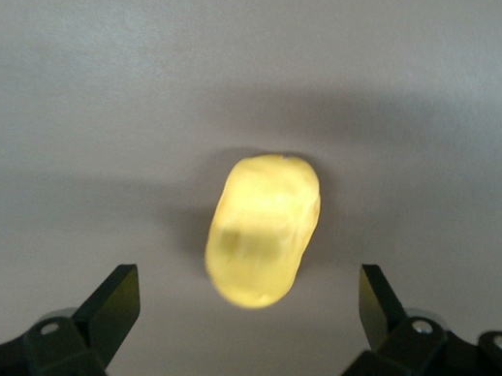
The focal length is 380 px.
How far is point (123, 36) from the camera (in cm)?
21.6
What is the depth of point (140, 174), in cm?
23.1
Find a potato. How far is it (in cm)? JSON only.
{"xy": [263, 228], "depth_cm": 19.4}
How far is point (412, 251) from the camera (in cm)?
24.5
